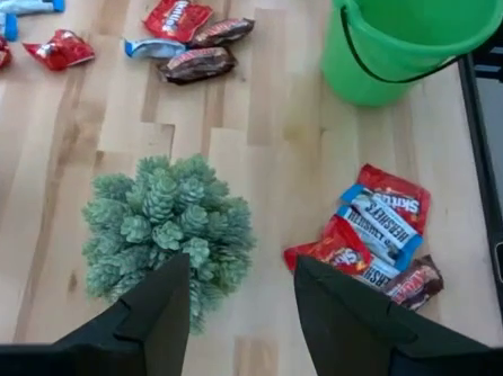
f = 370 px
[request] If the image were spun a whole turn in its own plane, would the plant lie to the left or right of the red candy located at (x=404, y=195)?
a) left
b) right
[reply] a
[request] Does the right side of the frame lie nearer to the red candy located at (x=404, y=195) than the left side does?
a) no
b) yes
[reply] b
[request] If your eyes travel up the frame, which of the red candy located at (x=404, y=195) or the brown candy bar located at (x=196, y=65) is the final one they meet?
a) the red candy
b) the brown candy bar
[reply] b
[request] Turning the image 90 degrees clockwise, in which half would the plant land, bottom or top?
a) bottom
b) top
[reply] b
